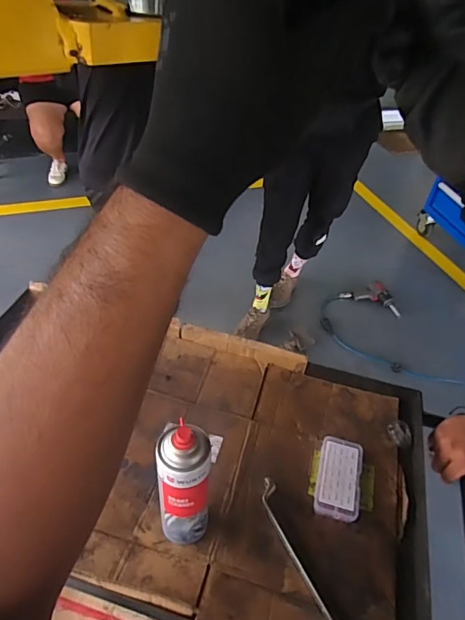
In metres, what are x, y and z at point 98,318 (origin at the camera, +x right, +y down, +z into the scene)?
(-0.060, 0.004, 0.201)

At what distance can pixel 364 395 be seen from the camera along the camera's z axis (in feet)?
2.75

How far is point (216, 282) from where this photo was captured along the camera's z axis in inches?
90.15

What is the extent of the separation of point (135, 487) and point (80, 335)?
0.55 meters

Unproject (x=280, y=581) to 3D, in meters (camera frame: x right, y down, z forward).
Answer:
(0.065, 0.367, 0.611)

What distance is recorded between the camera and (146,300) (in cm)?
20.8

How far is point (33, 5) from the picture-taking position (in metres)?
0.29

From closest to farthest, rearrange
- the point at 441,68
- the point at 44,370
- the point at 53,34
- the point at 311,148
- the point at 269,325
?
the point at 44,370 → the point at 441,68 → the point at 53,34 → the point at 311,148 → the point at 269,325

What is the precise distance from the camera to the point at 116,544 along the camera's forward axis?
0.62 m

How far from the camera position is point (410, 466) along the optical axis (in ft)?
2.49

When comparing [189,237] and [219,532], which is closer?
[189,237]

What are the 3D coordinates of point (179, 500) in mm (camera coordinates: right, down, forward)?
(-64, 231, 548)

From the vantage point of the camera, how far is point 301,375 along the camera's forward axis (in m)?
0.85

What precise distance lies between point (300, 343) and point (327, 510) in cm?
132.3

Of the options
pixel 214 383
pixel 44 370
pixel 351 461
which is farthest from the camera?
pixel 214 383

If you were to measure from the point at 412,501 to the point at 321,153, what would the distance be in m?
1.36

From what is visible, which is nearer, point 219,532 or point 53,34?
point 53,34

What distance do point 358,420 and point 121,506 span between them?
0.42m

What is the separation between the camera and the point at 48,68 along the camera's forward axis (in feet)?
1.03

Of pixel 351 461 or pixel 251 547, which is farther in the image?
pixel 351 461

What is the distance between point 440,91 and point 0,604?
0.35 metres

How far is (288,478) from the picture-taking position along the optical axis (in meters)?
0.72

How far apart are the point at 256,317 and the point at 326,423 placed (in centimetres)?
121.8
